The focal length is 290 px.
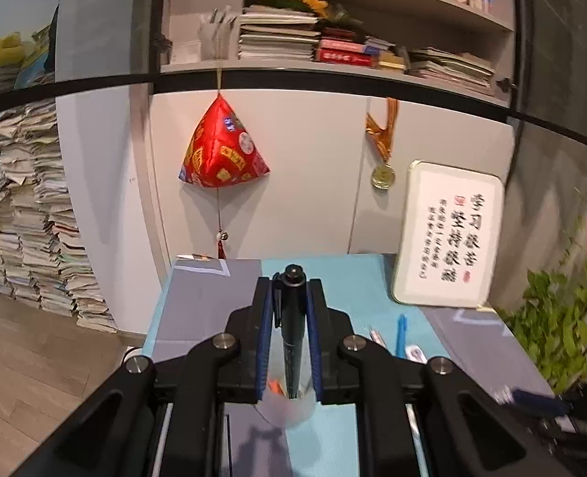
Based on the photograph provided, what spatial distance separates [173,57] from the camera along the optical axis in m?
0.56

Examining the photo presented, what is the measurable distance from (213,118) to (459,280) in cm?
55.7

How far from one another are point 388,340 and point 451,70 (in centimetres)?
79.8

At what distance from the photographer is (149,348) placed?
0.34m

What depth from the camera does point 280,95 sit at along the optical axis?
57.0 cm

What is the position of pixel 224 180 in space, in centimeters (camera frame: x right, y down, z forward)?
(-13.6, -11.3, 53.6)

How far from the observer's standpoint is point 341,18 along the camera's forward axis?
0.59 metres

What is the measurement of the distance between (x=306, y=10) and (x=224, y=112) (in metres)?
0.37

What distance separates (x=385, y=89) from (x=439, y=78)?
25.7 centimetres

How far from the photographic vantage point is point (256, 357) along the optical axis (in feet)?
0.25

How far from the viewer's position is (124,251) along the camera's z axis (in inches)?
26.48

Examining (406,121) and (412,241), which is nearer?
(412,241)

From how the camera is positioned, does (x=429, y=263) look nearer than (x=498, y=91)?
Yes

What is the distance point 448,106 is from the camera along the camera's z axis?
625 mm

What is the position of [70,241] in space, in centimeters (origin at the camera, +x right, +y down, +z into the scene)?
(-75.3, 2.6, 74.3)

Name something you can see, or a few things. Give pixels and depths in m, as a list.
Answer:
- black pen (293, 330): 0.124 m

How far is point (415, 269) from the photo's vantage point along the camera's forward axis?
0.44 meters

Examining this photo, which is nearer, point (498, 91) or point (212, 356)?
point (212, 356)
